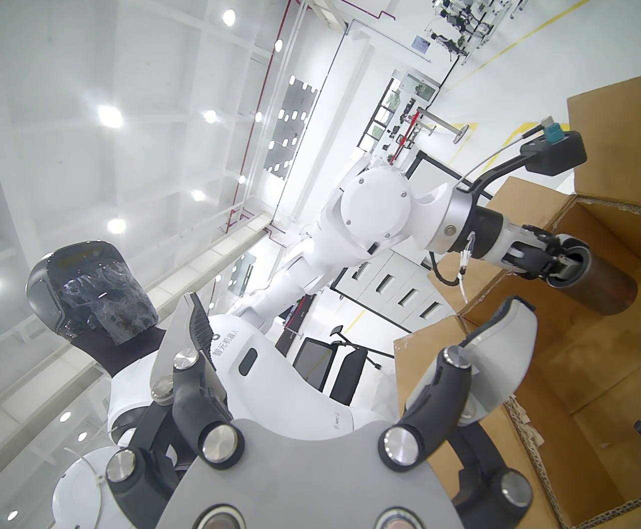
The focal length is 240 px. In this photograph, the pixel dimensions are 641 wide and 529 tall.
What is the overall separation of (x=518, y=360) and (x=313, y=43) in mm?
6382

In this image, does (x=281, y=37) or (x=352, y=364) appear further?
(x=281, y=37)

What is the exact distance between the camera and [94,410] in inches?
145.54

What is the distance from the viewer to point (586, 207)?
0.306 metres

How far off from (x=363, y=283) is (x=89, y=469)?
98.9 cm

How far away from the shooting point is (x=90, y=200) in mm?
3163

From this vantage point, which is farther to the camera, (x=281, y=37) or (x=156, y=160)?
(x=281, y=37)

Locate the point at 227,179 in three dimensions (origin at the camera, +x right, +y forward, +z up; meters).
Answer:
(-1.884, 5.177, 1.871)

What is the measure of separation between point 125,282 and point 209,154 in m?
4.836

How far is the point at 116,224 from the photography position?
3.610m

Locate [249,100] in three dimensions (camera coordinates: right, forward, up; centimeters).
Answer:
(-129.2, 464.5, 325.6)

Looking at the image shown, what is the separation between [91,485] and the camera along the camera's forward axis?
0.878ft

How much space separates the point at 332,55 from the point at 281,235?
3.972m

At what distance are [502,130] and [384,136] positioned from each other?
3.133 metres

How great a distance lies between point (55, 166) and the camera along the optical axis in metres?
2.641

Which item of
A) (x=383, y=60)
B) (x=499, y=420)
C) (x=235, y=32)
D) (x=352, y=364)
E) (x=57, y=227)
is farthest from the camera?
(x=383, y=60)

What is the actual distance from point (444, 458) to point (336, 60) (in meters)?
6.148

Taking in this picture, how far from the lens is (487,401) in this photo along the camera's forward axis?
7.7cm

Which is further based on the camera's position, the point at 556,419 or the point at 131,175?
the point at 131,175

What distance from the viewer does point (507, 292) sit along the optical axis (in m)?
0.367

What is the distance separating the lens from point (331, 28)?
14.582 feet

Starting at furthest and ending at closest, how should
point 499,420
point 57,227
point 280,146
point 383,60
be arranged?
point 280,146 > point 383,60 > point 57,227 > point 499,420

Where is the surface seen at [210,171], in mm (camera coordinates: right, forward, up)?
(-2045, 4677, 1855)
